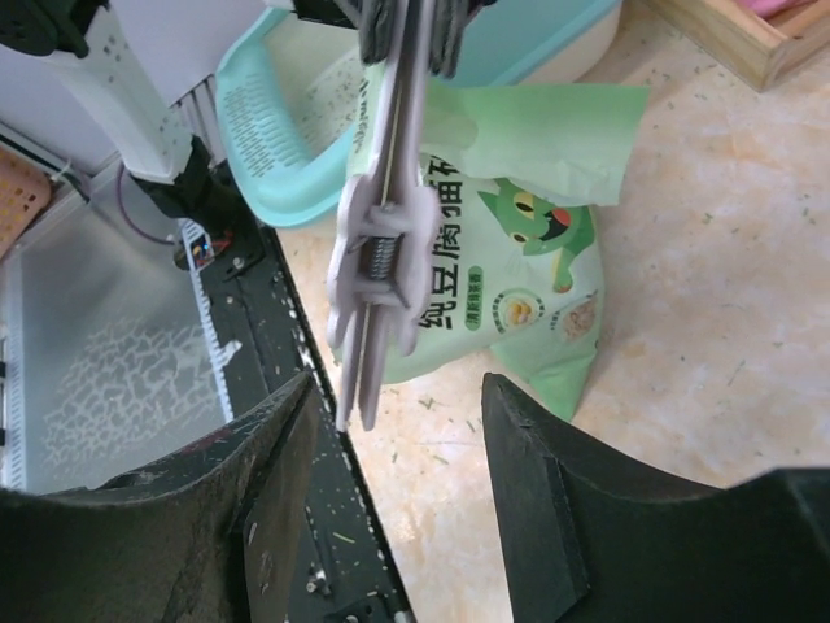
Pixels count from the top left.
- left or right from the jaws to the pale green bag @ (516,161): Right.
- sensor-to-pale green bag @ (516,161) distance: 35 cm.
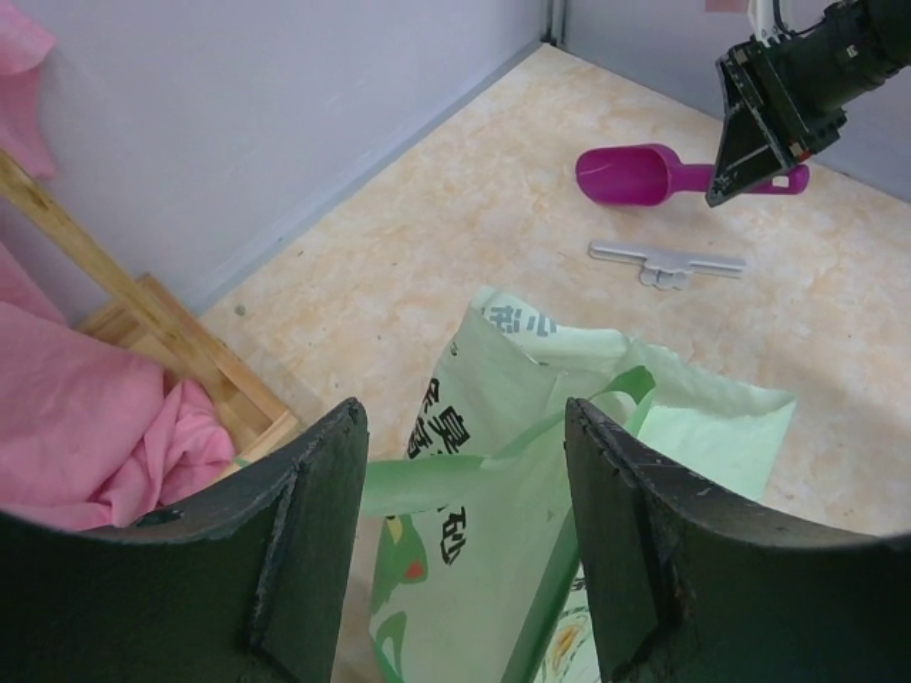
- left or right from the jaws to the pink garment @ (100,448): Left.
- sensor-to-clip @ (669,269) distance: 53 cm.
